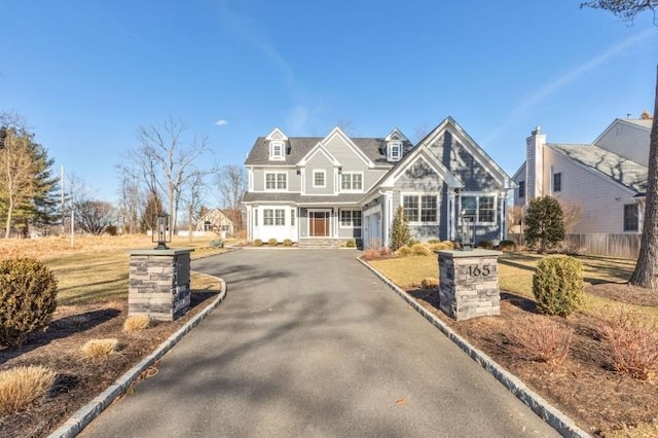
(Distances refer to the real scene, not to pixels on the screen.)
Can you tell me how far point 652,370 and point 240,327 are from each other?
5.85 meters

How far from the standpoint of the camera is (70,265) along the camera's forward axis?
1591 centimetres

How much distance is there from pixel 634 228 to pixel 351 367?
2166 centimetres

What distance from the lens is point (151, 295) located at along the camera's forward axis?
21.1 ft

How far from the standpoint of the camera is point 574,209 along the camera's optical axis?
21.3 meters

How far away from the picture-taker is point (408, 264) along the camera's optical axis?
14234 mm

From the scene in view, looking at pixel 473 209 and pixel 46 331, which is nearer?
pixel 46 331

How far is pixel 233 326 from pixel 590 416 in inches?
212

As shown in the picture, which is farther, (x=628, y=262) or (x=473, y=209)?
(x=473, y=209)

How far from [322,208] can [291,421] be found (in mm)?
24702

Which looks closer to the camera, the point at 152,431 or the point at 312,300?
the point at 152,431

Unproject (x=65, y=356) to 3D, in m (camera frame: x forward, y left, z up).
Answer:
(4.62, 3.46, -1.80)

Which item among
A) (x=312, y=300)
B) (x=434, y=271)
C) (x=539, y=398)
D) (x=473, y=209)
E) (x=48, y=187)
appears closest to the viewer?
(x=539, y=398)

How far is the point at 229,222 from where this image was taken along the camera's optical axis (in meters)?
71.9

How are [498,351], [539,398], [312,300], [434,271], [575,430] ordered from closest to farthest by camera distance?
1. [575,430]
2. [539,398]
3. [498,351]
4. [312,300]
5. [434,271]

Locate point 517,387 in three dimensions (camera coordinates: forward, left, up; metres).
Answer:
(3.88, -2.08, -1.86)

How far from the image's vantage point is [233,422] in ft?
11.0

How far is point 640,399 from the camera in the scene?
345 cm

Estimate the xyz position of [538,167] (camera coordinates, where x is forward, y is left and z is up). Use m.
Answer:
(26.14, -15.56, 3.86)

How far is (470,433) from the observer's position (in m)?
3.18

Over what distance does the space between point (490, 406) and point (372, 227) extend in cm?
1930

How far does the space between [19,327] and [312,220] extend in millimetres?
23406

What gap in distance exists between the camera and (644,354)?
12.7 ft
